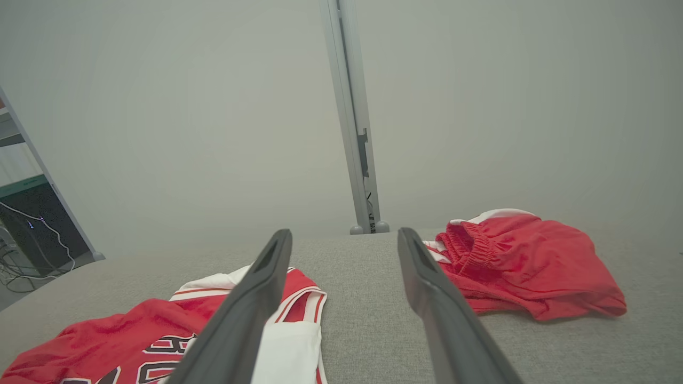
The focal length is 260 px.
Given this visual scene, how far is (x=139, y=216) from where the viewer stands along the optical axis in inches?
32.57

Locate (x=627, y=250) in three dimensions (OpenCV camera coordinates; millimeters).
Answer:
(347, 74, 305)

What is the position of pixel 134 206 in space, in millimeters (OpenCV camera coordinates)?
(-645, 51, 815)

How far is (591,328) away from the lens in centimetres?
21.2

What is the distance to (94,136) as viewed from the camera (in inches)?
29.18

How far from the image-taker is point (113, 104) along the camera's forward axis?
0.698 metres

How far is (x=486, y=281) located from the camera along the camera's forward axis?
0.250 m

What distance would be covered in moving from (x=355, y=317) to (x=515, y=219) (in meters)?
0.220

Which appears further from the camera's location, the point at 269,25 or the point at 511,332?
the point at 269,25

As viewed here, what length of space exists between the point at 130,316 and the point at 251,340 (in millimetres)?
343

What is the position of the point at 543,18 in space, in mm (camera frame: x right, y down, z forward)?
(414, -350, 522)

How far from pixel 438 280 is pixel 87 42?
0.975 meters

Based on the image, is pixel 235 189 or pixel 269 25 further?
pixel 235 189

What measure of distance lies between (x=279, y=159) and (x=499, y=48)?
56.5cm

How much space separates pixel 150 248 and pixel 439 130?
96.4cm

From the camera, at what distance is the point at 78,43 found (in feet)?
2.127

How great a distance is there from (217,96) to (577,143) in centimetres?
86.7

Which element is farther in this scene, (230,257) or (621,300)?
(230,257)

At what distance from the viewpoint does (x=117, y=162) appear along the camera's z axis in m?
0.764

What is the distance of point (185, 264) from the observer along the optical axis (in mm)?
450

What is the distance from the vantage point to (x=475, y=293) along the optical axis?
0.241m

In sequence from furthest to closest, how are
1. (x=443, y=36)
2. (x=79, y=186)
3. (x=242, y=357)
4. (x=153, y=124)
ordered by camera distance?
(x=79, y=186) → (x=153, y=124) → (x=443, y=36) → (x=242, y=357)

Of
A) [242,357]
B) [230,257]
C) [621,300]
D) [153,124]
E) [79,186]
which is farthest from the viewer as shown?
[79,186]
